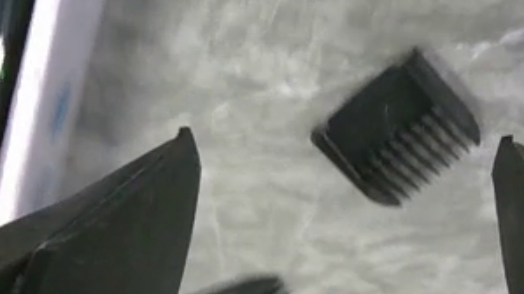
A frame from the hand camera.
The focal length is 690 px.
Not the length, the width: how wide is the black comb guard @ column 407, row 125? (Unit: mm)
about 50 mm
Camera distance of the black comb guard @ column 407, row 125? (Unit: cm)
about 24.8 cm
